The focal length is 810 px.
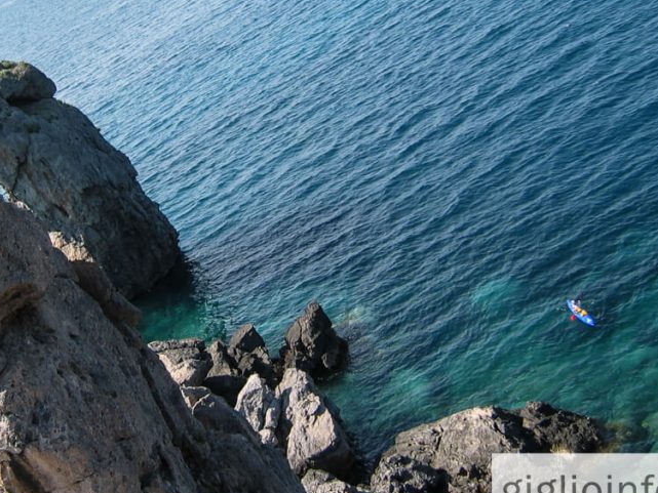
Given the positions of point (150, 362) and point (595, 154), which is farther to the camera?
point (595, 154)

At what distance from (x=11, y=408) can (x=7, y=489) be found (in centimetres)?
215

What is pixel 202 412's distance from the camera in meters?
28.2

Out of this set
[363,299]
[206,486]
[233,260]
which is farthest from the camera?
[233,260]

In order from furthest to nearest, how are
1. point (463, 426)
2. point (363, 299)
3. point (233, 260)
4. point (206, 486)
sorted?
point (233, 260), point (363, 299), point (463, 426), point (206, 486)

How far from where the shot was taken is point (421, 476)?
36.5 meters

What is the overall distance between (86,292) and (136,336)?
2.33 metres

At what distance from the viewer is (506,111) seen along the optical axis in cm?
6441

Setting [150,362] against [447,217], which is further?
[447,217]

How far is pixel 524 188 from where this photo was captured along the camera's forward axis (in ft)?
181

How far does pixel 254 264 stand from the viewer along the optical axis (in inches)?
2425

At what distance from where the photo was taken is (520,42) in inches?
2872

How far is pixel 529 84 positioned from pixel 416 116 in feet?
32.4

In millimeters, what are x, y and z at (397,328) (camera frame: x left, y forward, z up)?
(-4145, 48985, -4969)

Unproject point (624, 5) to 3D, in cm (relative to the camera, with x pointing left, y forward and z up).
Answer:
(-2542, 7042, 2078)

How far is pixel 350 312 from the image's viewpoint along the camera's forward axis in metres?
52.0

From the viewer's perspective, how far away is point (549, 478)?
113ft

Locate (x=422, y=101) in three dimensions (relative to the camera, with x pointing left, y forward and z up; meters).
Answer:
(-8.34, 72.55, 12.97)

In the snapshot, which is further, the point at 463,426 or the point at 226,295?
the point at 226,295

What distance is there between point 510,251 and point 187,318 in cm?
2424

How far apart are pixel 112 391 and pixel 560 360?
26.4 metres

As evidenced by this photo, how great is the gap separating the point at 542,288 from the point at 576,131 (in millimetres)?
16418

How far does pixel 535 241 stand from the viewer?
50.4m
